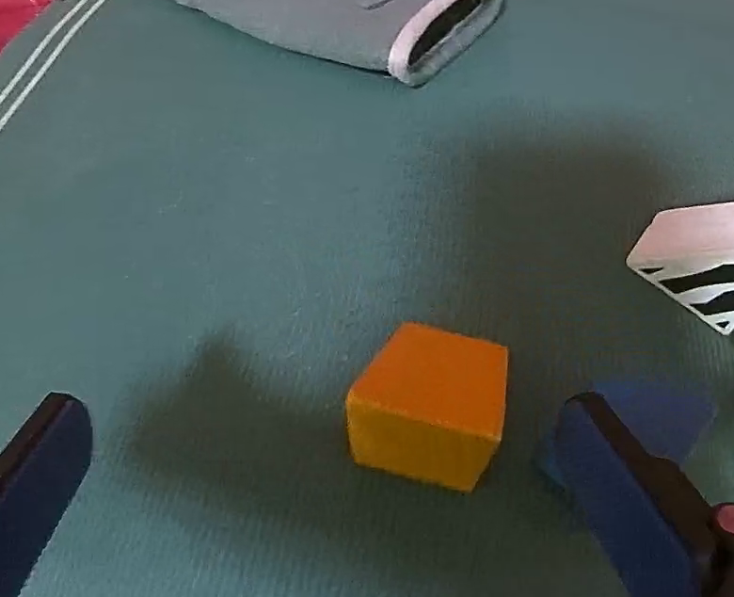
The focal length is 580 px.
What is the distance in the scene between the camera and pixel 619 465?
0.288ft

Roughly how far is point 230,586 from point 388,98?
0.591ft

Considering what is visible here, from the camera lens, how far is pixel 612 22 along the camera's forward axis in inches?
9.91

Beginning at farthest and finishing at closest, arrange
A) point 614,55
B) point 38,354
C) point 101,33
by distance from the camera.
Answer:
point 101,33
point 614,55
point 38,354

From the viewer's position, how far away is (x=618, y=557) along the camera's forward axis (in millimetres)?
85

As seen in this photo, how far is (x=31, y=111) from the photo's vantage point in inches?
9.07

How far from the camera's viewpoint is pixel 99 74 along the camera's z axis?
0.798 feet

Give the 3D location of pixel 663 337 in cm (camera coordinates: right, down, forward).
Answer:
(8.7, 1.3, 15.5)

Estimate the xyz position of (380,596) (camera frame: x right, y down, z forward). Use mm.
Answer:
(4, 69, 121)

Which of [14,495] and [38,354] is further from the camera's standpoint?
[38,354]

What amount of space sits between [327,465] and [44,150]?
0.587 feet

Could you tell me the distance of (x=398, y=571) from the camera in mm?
125

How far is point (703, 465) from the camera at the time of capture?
0.132 metres

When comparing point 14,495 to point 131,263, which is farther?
point 131,263

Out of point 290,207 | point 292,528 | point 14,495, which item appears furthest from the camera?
point 290,207

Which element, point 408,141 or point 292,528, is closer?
point 292,528

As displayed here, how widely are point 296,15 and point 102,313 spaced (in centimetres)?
15.3

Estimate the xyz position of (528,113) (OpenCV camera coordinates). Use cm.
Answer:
(6.4, -7.0, 21.1)

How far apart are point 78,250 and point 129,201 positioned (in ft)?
0.086

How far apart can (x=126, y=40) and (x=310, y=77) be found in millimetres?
113

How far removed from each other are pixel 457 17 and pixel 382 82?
51mm

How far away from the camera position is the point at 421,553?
127 millimetres

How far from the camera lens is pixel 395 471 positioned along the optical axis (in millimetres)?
135
